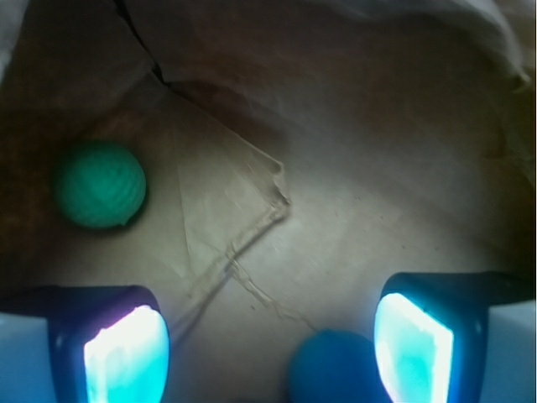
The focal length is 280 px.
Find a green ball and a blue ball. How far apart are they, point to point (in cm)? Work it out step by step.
Green ball: at (100, 185), depth ≈ 11.3 cm
Blue ball: at (331, 367), depth ≈ 11.6 cm
Gap across the image ≈ 12.5 cm
Depth gap = 11.6 − 11.3 = 0.3 cm
Straight-line distance = √(gap across the image² + depth gap²) = √(12.5² + 0.3²) = 12.5 cm
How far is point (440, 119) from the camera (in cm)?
10.3
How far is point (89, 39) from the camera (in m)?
0.100
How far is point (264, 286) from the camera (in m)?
0.130
